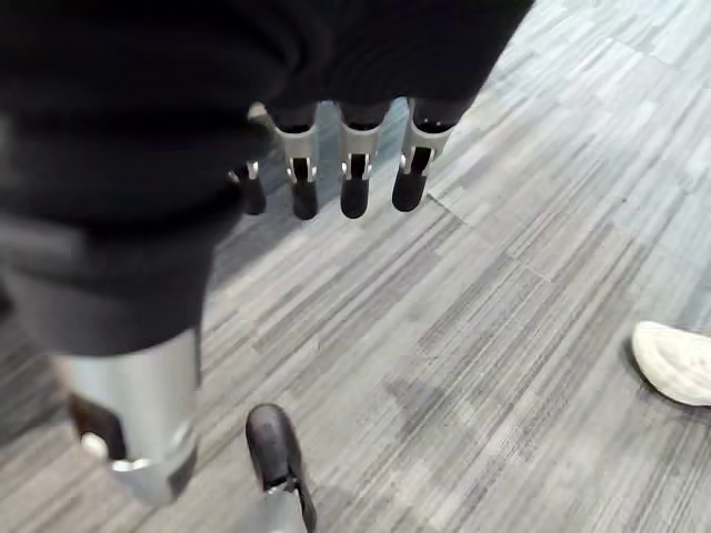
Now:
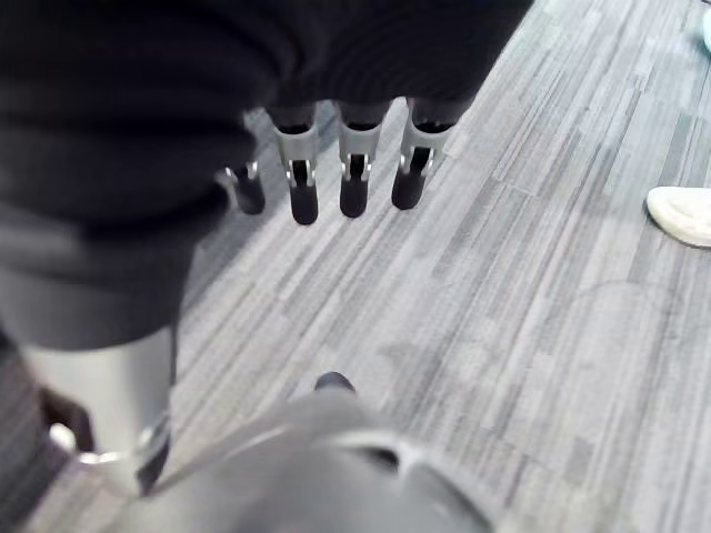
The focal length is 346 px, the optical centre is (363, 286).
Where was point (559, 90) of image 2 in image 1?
on the gripper
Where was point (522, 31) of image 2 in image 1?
on the gripper
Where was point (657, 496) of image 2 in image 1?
out of view
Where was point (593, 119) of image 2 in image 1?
on the gripper
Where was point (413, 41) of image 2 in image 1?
on the gripper
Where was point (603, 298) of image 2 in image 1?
on the gripper
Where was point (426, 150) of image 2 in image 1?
on the gripper
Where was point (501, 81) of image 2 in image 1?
on the gripper
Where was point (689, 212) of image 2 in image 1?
on the gripper
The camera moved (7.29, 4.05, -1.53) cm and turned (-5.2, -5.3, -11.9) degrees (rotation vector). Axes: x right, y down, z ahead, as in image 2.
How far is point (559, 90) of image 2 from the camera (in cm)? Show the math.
Match in image 1: it moves with the camera, so can't triangulate
Depth ≈ 5.0 cm
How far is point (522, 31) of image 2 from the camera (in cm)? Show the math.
Match in image 1: it moves with the camera, so can't triangulate
Depth ≈ 4.9 cm
